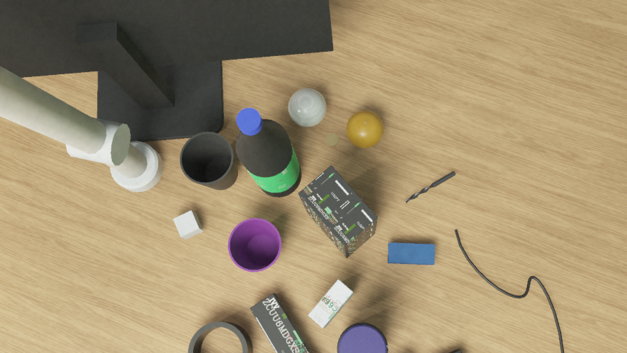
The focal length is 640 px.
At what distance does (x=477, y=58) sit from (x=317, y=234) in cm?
40.5

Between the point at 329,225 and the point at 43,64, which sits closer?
the point at 329,225

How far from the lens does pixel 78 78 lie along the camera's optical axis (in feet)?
3.708

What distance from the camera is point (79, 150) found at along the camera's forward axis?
0.891m

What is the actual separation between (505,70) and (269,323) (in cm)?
57.1

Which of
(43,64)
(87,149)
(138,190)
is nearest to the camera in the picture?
(87,149)

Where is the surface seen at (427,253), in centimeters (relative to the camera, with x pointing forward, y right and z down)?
(100.0, 17.8, 12.1)

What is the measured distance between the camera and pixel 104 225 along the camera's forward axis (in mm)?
1067

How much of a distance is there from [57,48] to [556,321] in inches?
33.17

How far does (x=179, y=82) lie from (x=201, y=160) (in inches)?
6.13

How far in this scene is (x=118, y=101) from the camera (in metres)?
1.104

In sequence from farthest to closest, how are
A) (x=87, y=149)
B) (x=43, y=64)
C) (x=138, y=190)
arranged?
(x=138, y=190)
(x=43, y=64)
(x=87, y=149)

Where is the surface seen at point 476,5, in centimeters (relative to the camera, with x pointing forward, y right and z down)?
(110.8, 28.3, -29.5)

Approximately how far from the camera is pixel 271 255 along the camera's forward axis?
1.033 m

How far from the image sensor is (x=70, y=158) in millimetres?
1098

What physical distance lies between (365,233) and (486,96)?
0.339m

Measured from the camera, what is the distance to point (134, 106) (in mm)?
1100

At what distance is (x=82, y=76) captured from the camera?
113.0cm

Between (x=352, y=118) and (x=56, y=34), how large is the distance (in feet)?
1.487

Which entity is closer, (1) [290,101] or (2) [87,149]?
(2) [87,149]

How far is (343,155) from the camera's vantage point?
106.5 cm

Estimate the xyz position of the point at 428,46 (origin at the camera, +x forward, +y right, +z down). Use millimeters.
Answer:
(1097, 198, -223)
